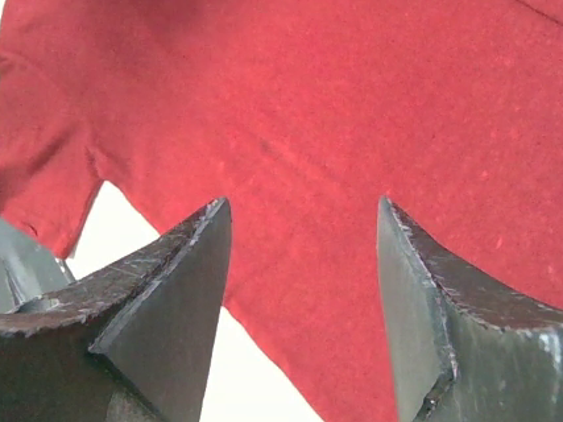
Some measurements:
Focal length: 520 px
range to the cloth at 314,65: 342 millimetres.
